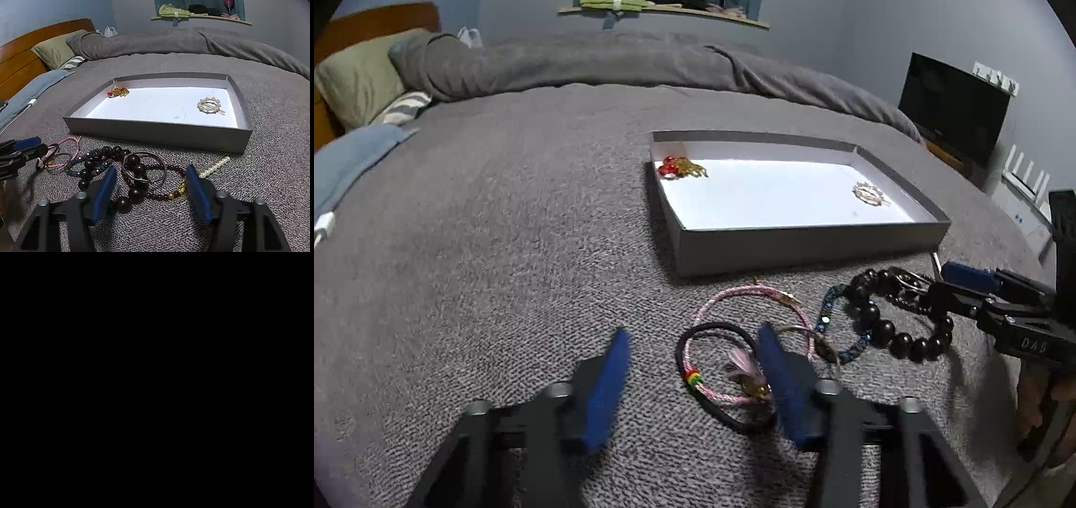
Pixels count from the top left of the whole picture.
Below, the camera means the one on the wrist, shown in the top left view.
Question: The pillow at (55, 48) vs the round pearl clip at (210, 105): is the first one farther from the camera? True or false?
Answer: True

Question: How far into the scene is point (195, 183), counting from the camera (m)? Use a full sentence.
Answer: In camera coordinates, point (195, 183) has a depth of 0.089 m.

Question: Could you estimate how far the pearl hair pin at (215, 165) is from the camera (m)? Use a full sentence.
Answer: Seen from the camera, the pearl hair pin at (215, 165) lies at a depth of 0.135 m.

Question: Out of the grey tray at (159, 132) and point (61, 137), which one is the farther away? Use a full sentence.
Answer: Out of the grey tray at (159, 132) and point (61, 137), the one further from the camera is point (61, 137).

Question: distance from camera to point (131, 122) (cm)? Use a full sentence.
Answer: Measured from the camera, point (131, 122) is 16.1 cm away.

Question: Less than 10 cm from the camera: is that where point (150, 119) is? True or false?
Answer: False

